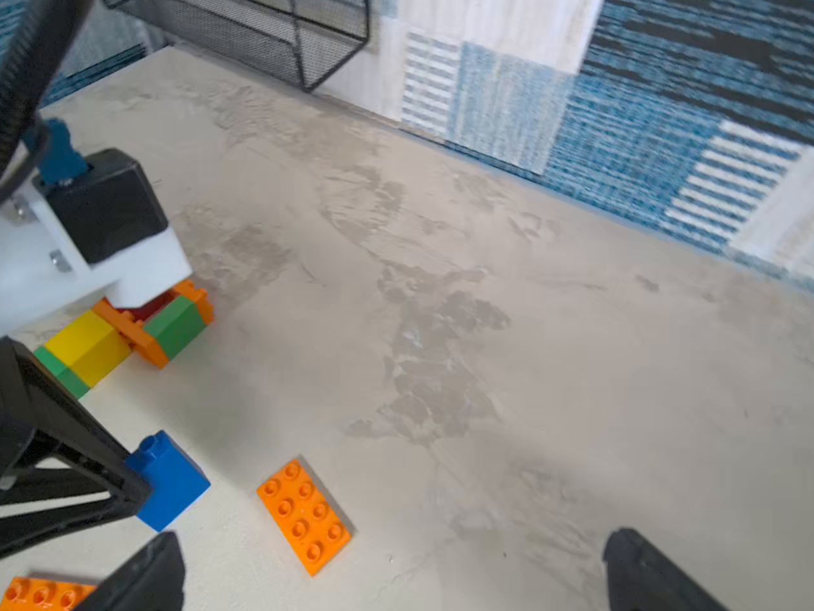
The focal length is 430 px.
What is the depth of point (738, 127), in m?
0.399
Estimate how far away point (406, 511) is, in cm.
29.5
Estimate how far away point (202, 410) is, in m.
0.331
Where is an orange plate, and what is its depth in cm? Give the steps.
Pixel: (315, 531)
Edges: (274, 475), (332, 557)
Apparent span = sqrt((332 - 274)^2 + (557 - 475)^2) = 100 px
Real span ≈ 6.4 cm
Distance = focal length * real span / apparent span = 430 * 6.4 / 100 = 27.5 cm
